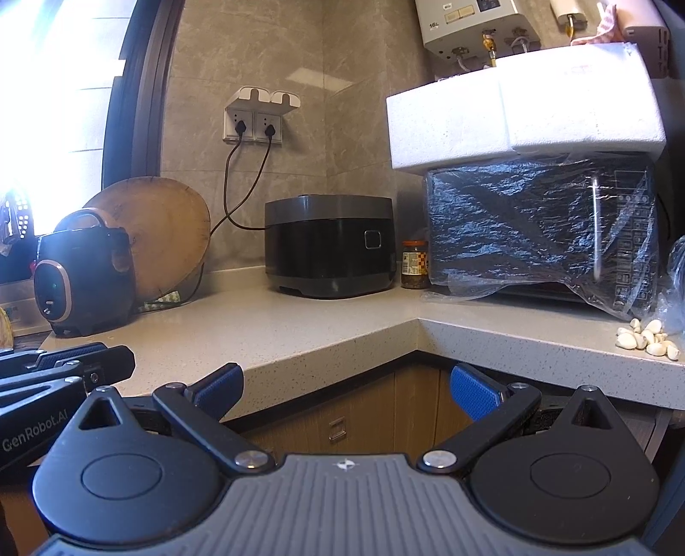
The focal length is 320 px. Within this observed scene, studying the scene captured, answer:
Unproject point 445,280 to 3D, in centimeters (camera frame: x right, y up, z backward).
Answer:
(20.2, 2.1, -61.2)

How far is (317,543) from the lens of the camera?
36 millimetres

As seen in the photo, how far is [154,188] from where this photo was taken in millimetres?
665

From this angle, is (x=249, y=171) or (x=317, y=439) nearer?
(x=317, y=439)

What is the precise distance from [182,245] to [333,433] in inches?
21.36

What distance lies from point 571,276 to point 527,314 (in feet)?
0.32

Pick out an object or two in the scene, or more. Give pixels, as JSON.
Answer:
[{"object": "crumpled clear plastic bag", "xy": [678, 278]}]

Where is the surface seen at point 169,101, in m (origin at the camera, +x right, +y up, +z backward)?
(-0.504, 0.546, -0.694)

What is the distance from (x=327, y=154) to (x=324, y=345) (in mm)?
874

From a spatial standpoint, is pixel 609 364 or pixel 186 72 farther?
pixel 186 72

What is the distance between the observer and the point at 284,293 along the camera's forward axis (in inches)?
30.52

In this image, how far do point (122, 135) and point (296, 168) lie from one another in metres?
0.59

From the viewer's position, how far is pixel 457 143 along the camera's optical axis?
50.6cm

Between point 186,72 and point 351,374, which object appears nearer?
point 351,374

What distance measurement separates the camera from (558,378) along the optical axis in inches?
12.14

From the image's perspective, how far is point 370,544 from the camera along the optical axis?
0.117 ft

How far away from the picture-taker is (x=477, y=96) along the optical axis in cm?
45.1

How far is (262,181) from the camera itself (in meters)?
0.92
